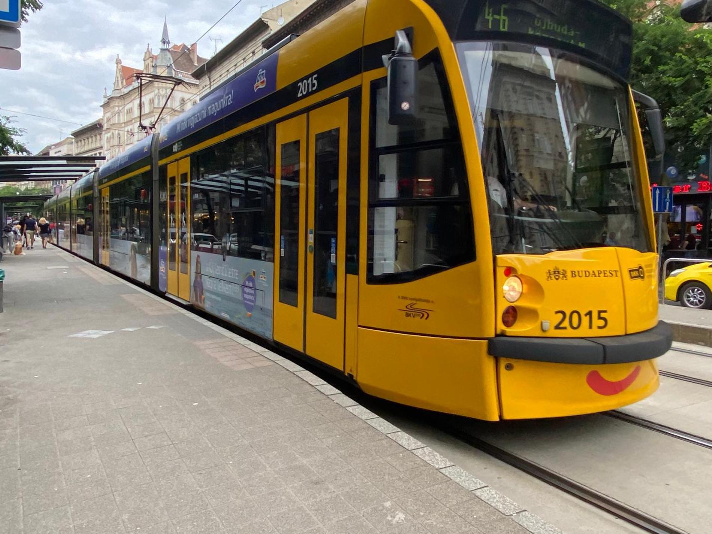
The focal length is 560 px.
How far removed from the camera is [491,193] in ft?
12.5

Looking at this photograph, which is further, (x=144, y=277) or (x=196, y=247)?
(x=144, y=277)

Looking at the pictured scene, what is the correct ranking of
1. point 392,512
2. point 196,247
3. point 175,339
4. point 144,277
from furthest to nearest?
point 144,277 → point 196,247 → point 175,339 → point 392,512

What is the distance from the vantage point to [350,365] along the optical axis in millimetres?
4682

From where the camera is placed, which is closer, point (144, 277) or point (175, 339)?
point (175, 339)

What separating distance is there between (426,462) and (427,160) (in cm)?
205

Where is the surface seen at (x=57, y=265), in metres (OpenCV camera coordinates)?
(-10.47, -0.06, 19.46)

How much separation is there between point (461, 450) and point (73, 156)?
55.9ft

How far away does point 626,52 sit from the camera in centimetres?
466

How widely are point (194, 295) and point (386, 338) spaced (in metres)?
5.53

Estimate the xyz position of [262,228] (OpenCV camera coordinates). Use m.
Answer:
(-1.06, -0.44, 6.32)

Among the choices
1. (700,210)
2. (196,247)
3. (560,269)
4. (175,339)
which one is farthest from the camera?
(700,210)

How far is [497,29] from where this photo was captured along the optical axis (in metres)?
3.94

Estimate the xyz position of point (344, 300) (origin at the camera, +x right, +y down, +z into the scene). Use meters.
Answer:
(-0.10, 0.29, 4.73)

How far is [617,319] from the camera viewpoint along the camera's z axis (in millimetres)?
3961

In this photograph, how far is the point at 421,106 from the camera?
402 centimetres

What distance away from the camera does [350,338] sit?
4666mm

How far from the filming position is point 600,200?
4294mm

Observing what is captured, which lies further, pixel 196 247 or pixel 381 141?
pixel 196 247

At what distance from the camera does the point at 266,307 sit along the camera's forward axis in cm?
631

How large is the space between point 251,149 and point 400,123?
3.30 metres

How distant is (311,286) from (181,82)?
1747 centimetres

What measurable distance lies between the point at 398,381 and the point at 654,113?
3.37 metres
